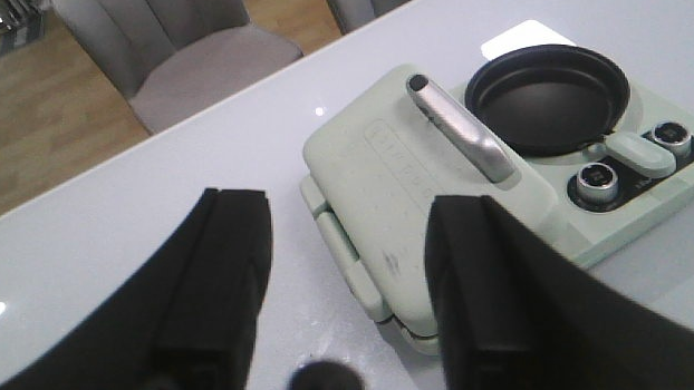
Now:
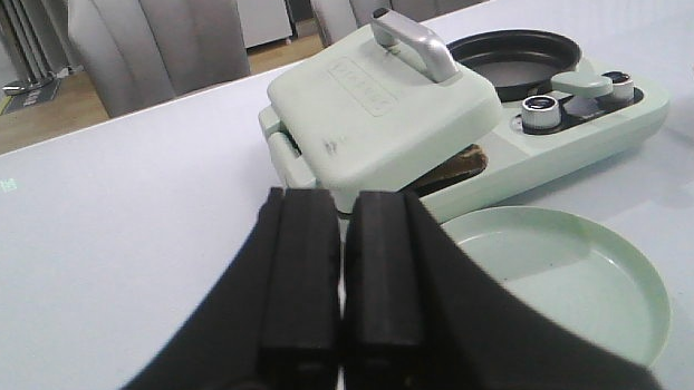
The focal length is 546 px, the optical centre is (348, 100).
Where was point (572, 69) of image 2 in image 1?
[623, 113]
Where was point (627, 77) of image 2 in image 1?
[685, 132]
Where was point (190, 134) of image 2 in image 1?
[220, 167]
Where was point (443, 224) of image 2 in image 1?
hidden
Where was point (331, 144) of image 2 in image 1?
[392, 258]
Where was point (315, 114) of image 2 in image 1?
[364, 205]
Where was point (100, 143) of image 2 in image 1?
[130, 180]
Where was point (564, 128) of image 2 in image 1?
[623, 201]
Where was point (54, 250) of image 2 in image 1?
hidden
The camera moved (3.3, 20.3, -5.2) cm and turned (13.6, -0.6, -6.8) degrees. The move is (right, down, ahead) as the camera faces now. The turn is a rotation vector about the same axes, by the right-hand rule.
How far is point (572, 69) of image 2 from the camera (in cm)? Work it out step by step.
Match in image 1: (623, 113)
Lens distortion: small
With the camera's turn undone = (623, 113) rotated by (-13.6, 0.6, 6.8) degrees = (630, 281)
Parallax in y = 281 - 69 = 212 px
Pixels from centre = 281 - 100 = 181 px
Depth = (focal length · move down - pixels from centre · move ahead) / parallax = (546 · 20.3 - 181 · (-5.2)) / 212 = (11083.8 - (-941.2)) / 212 = 12025 / 212 = 56.7 cm
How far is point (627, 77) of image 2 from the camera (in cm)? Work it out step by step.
Match in image 1: (685, 132)
Lens distortion: small
With the camera's turn undone = (685, 132) rotated by (-13.6, 0.6, 6.8) degrees = (697, 310)
Parallax in y = 310 - 77 = 233 px
Pixels from centre = 310 - 100 = 210 px
Depth = (focal length · move down - pixels from centre · move ahead) / parallax = (546 · 20.3 - 210 · (-5.2)) / 233 = (11083.8 - (-1092)) / 233 = 12175.8 / 233 = 52.3 cm
